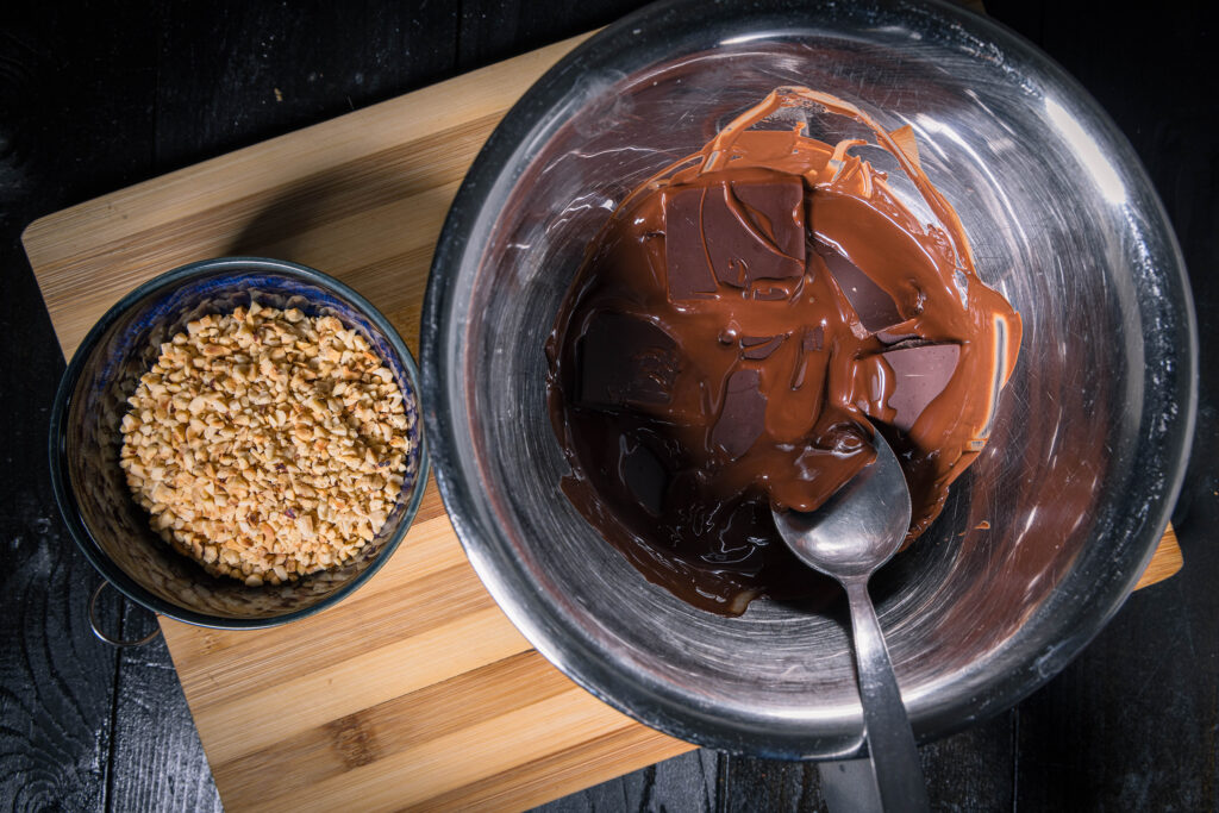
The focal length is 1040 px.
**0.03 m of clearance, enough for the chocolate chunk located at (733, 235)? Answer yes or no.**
No

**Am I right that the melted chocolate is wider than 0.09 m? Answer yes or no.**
Yes

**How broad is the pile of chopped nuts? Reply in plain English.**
The pile of chopped nuts is roughly 0.096 m across.

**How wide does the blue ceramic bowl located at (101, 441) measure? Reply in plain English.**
The span of the blue ceramic bowl located at (101, 441) from edge to edge is 0.124 m.

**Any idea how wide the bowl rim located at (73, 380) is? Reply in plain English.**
The bowl rim located at (73, 380) has a width of 0.123 m.

